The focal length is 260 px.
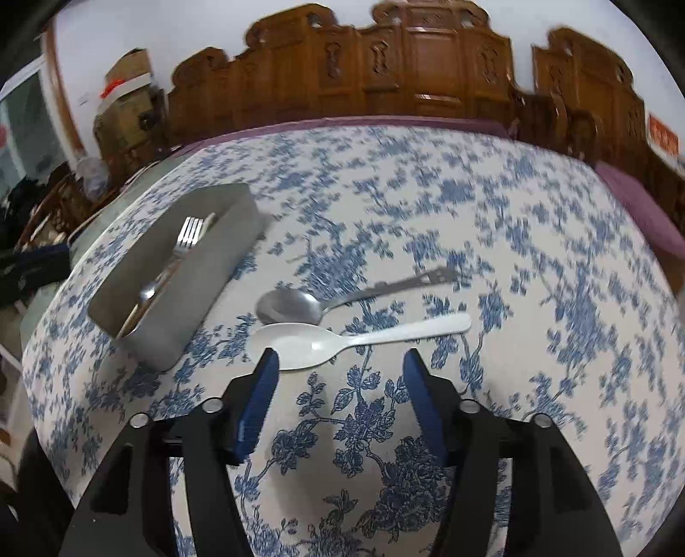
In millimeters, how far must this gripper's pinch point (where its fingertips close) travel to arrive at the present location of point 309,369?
52

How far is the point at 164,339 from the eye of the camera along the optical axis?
0.170 m

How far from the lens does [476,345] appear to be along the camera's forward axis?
16.5 centimetres

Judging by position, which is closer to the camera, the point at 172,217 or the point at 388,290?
the point at 388,290

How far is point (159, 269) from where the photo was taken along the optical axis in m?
0.268

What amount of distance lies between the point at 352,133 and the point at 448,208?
0.340 metres

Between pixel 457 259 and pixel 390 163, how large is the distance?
217mm

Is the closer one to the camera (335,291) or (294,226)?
(335,291)

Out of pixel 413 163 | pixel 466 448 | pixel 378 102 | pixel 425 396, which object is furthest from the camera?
pixel 378 102

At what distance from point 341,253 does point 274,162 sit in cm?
30.1

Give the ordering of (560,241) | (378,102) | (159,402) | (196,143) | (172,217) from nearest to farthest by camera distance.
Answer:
(159,402)
(560,241)
(172,217)
(378,102)
(196,143)

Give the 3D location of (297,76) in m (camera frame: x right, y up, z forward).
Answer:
(-0.217, 1.053, 0.977)

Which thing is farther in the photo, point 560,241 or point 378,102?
point 378,102

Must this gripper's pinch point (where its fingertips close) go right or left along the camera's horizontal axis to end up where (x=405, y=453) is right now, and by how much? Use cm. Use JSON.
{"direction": "right", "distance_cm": 3.6}

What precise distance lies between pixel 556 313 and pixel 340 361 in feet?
0.598

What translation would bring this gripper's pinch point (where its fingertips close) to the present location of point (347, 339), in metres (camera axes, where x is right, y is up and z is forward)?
(0.003, 0.002, 0.051)

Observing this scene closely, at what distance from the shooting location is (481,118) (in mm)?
828

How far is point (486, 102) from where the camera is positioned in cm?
77.6

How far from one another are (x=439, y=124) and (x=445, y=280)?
3.032 feet

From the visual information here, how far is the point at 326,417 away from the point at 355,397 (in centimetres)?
2.2

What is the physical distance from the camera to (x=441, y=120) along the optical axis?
2.815 feet

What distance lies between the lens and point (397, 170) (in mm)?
343

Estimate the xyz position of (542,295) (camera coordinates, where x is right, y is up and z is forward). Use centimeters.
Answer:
(17.3, -0.6, 17.8)

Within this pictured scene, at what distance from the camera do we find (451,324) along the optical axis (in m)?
0.175

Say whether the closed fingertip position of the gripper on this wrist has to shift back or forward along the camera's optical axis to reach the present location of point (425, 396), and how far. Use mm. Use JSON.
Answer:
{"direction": "back", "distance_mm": 44}

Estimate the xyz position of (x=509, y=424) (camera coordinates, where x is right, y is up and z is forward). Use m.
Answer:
(0.057, -0.046, 0.068)

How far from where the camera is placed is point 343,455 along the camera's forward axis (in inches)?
5.20
